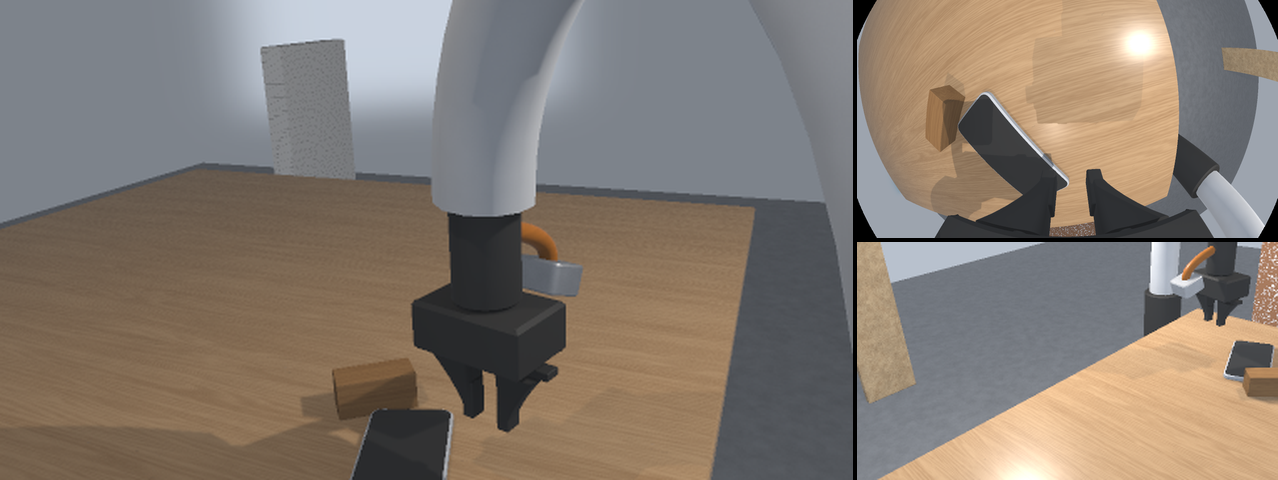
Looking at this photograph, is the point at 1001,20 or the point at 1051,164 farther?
the point at 1051,164

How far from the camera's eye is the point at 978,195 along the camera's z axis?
185 mm

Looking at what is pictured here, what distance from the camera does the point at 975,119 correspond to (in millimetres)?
129

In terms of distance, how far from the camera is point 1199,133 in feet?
3.940

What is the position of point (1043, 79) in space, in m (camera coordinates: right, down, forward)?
(-0.022, -0.037, 0.124)

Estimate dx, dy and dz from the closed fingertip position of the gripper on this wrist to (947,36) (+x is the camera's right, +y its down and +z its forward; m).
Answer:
(-0.146, -0.138, 0.014)

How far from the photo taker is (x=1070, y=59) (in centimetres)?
11.8

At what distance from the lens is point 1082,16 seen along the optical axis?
104 millimetres

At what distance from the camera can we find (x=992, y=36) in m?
0.108

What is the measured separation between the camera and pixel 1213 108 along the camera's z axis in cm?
108.8

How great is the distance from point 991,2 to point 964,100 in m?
0.114

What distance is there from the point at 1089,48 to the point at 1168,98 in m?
0.105

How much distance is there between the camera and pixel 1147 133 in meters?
0.143

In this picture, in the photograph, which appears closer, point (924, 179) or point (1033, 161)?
point (1033, 161)

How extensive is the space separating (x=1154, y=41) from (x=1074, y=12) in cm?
8.6

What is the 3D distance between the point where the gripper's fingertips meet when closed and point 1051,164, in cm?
6.3

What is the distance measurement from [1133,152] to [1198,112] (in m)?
1.722

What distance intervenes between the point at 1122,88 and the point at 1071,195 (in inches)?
5.94

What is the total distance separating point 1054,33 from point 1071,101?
0.066 metres

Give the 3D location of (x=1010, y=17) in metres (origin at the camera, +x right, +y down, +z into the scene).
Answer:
(-0.055, -0.098, 0.103)

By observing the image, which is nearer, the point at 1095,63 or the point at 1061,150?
the point at 1095,63

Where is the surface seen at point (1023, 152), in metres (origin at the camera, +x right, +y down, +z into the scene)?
(-0.047, 0.035, 0.141)

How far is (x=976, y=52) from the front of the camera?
0.371 ft

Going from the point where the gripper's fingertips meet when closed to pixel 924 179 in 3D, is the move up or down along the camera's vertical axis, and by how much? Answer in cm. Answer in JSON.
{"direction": "down", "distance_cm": 10.8}

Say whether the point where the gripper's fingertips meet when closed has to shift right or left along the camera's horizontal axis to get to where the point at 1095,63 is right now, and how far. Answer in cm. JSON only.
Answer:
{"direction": "right", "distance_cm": 2.3}
